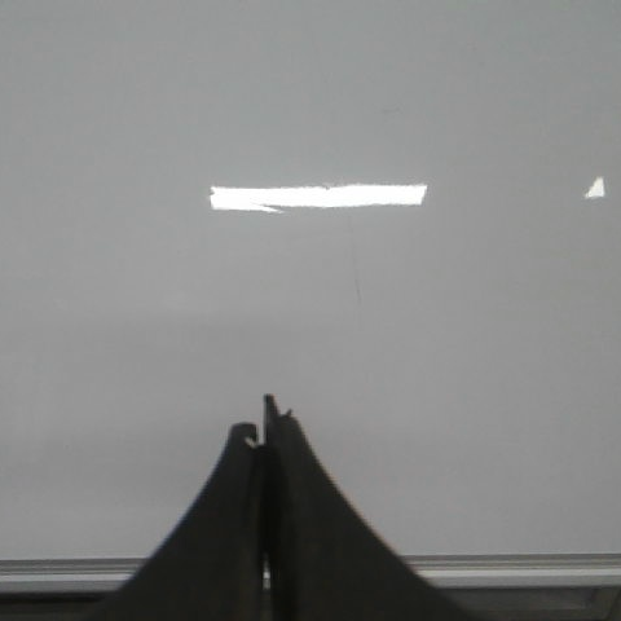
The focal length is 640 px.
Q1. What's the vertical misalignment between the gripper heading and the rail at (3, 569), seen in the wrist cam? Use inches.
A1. Down: 8.1 inches

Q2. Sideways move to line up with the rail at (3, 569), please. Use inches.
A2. Left: 5.9 inches

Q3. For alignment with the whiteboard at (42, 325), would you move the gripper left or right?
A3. Left

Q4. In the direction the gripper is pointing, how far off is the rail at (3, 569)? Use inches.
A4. Approximately 7.6 inches

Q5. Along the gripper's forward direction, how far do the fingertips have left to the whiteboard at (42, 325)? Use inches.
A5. Approximately 8.9 inches

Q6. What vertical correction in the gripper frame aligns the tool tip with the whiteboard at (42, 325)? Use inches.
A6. Down: 2.7 inches

